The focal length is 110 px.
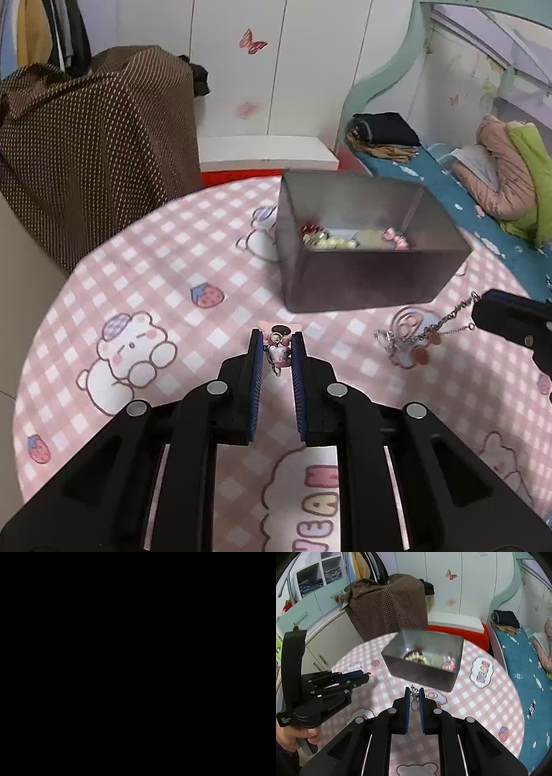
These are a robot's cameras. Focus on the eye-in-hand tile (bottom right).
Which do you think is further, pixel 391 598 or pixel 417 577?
pixel 417 577

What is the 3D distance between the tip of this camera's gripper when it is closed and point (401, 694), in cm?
8.6

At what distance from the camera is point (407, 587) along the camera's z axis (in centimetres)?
61.0

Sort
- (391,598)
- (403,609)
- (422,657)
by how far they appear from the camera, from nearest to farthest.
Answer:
1. (422,657)
2. (391,598)
3. (403,609)

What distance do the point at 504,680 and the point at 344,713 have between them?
0.382 m

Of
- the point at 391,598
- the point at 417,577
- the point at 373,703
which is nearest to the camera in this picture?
the point at 373,703

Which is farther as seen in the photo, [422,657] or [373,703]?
[422,657]

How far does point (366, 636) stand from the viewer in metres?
0.886

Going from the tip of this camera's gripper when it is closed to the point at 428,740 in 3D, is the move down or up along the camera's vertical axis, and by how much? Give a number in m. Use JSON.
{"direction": "down", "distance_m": 0.090}

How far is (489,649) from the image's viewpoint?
1004 mm

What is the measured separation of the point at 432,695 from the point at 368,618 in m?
0.758

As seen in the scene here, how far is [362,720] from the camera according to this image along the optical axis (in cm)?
6.1

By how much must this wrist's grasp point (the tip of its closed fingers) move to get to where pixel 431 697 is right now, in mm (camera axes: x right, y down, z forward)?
(32, 28, 67)

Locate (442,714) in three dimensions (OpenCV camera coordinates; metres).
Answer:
(0.021, 0.037, 0.071)

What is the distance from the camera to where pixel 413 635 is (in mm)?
250

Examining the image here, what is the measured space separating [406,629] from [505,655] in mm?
799

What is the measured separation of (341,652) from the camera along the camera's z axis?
2.403ft

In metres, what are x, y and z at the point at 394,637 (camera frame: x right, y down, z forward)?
(-0.042, -0.059, 0.225)

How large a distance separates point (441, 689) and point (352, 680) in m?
0.163

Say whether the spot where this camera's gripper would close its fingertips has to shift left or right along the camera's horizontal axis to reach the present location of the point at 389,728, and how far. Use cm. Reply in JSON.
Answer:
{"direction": "left", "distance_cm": 1.7}

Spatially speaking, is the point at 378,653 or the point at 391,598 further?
the point at 391,598

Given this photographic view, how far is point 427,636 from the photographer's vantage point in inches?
9.20

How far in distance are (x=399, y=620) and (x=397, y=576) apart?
691 millimetres

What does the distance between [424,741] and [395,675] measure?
150mm

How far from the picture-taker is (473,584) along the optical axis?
776 mm

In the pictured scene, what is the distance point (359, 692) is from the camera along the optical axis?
219mm

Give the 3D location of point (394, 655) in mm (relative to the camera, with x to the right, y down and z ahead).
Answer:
(-44, -21, 240)
